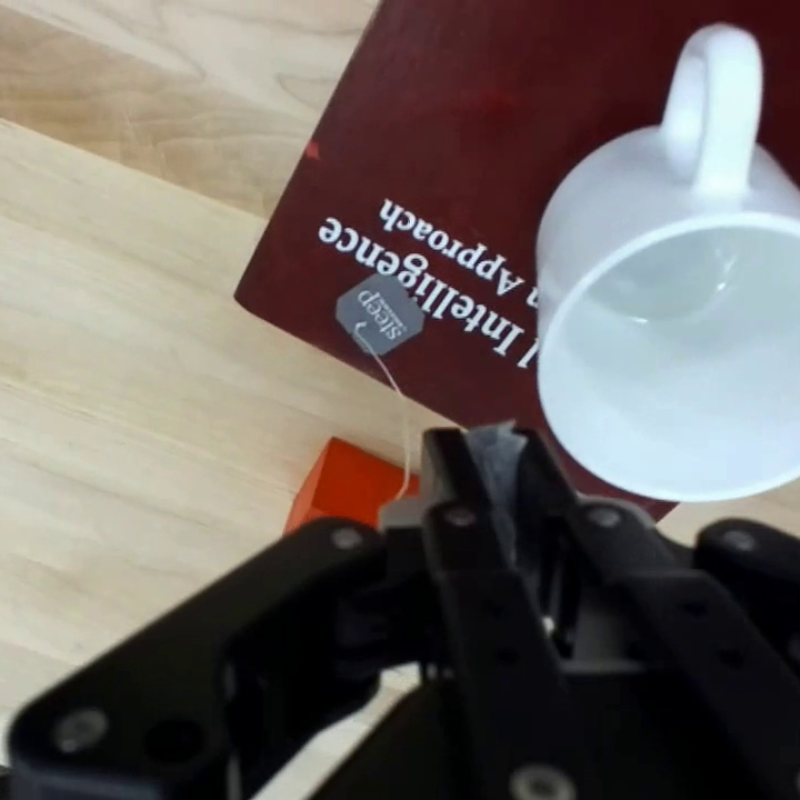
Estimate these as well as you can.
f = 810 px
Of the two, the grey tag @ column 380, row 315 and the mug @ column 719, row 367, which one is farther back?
My answer is the grey tag.
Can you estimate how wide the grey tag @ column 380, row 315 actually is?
roughly 26 mm
